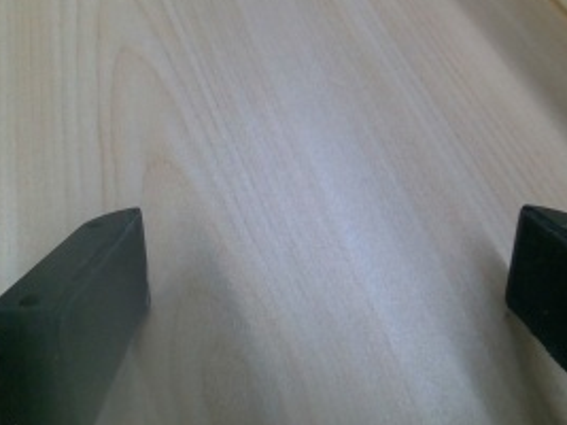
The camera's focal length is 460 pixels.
Q1. How far is the surface at x=168, y=249 from where the picture was taken?
A1. approx. 10.8 centimetres

Q2. Would you say the surface at x=565, y=381 sits under 12 centimetres away from the camera? Return a boolean.
A2. true

Q3. Quick sanity check: the surface at x=287, y=126 more than 8 centimetres out from the camera? Return a boolean.
A3. true

Q4. From where this photo was taken, how far away is the surface at x=139, y=18?
A4. approx. 14.7 centimetres

Q5. From where this photo was taken, how far away is the surface at x=207, y=126?
A5. approx. 12.5 centimetres

